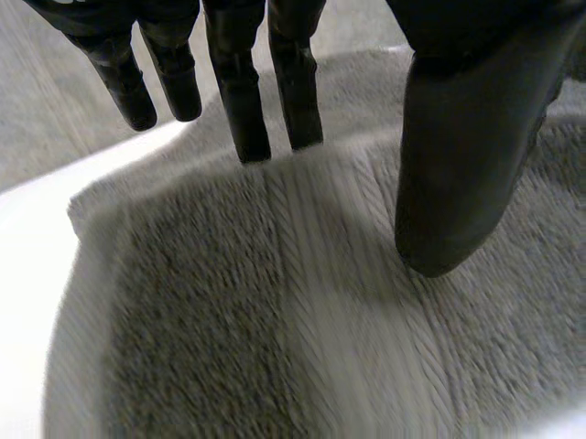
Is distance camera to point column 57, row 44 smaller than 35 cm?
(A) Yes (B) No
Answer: (B)
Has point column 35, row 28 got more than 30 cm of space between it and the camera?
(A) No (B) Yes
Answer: (B)
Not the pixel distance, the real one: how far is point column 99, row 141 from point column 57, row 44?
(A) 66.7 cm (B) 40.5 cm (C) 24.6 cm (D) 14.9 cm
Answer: (D)
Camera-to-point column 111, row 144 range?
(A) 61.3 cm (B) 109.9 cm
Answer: (A)
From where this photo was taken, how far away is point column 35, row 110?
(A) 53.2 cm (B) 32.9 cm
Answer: (A)
